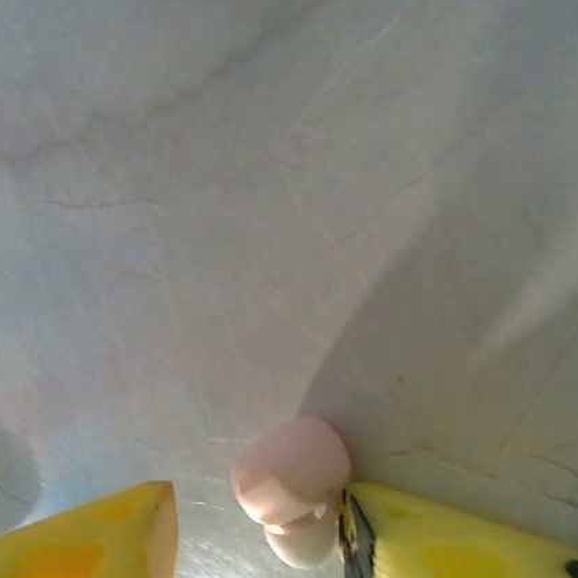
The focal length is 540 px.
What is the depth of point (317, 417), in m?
0.093
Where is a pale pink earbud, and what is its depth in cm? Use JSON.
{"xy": [292, 486], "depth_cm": 8.8}
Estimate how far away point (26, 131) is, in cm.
12.8
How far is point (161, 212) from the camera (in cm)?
10.5
